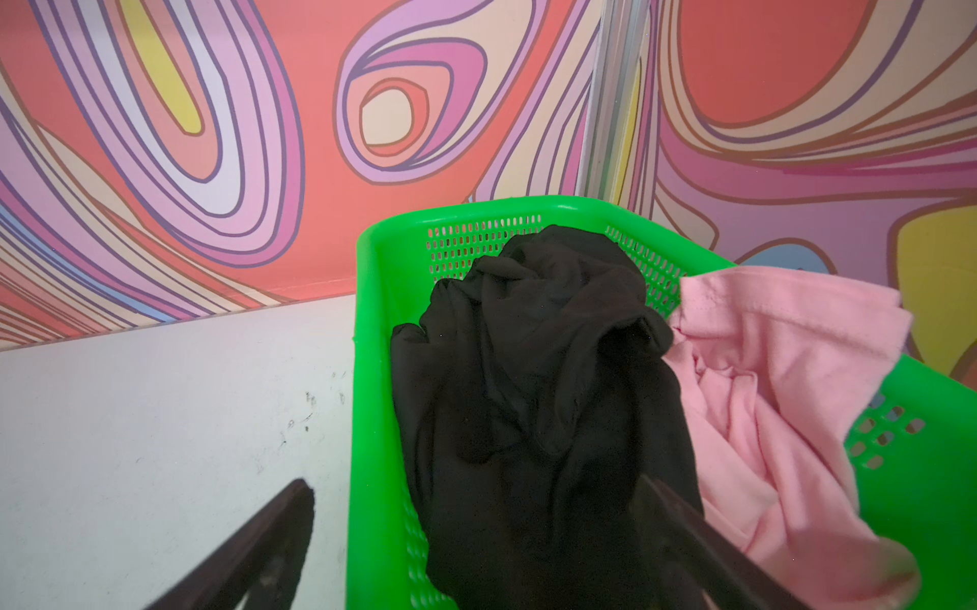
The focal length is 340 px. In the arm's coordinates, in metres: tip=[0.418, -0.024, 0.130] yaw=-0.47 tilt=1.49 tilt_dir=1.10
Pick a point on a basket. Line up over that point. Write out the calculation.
Basket: at (449, 240)
Where the gripper would land: (471, 592)
Offset right in the image ≈ -0.017 m
Offset up in the image ≈ 0.279 m
Image right, in the arm's axes = (cos(yaw), sin(yaw)) = (cos(-0.47), sin(-0.47)) = (0.892, -0.453)
Image up, in the arm's axes = (-sin(yaw), cos(yaw)) = (0.453, 0.892)
Move = offset right × image right + offset up × image up = -0.017 × (0.892, -0.453) + 0.279 × (0.453, 0.892) = (0.111, 0.257) m
Goal = tip + move = (0.418, -0.024) + (0.111, 0.257) = (0.529, 0.233) m
Distance to move = √(0.111² + 0.257²) = 0.280 m
Lined up before moving (within 0.02 m)? 0.280 ≥ 0.02, so no
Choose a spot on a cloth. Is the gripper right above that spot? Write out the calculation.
Cloth: at (557, 371)
Where the gripper would land: (471, 592)
Offset right in the image ≈ 0.040 m
Offset up in the image ≈ 0.058 m
Image right, in the arm's axes = (cos(yaw), sin(yaw)) = (cos(-0.47), sin(-0.47)) = (0.892, -0.453)
Image up, in the arm's axes = (-sin(yaw), cos(yaw)) = (0.453, 0.892)
Move = offset right × image right + offset up × image up = 0.040 × (0.892, -0.453) + 0.058 × (0.453, 0.892) = (0.062, 0.034) m
Goal = tip + move = (0.418, -0.024) + (0.062, 0.034) = (0.480, 0.010) m
Distance to move = √(0.062² + 0.034²) = 0.071 m
Lined up (within 0.02 m)? 0.071 ≥ 0.02, so no
